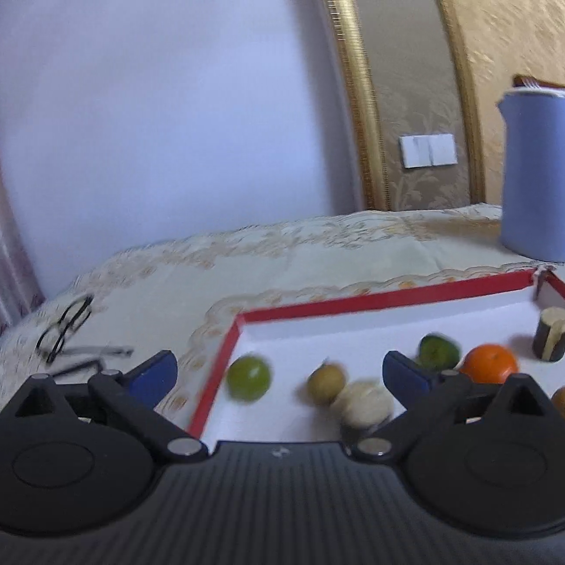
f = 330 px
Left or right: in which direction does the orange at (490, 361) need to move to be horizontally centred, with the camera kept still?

left

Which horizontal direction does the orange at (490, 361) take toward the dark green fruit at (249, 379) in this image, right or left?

left

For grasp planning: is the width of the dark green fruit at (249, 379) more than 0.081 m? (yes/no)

no

